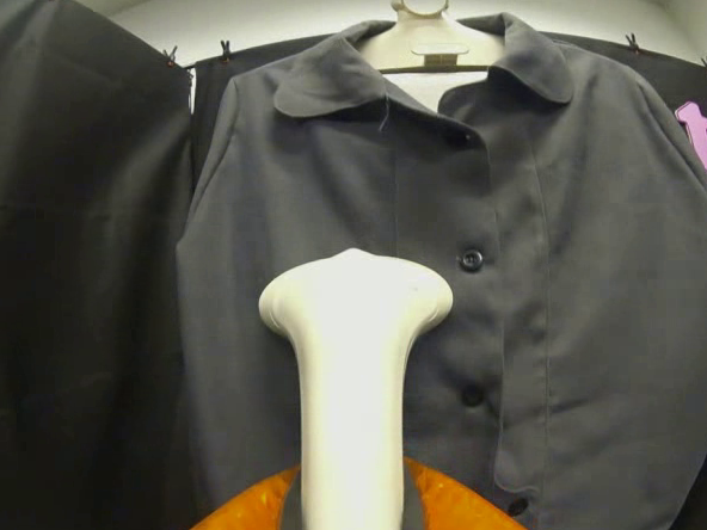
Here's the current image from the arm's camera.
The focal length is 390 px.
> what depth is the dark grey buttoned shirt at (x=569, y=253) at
~9.7 inches
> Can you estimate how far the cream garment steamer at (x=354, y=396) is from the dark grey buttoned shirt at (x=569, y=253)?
~8.0 inches
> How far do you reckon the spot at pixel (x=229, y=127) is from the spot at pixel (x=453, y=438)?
~13.2 inches
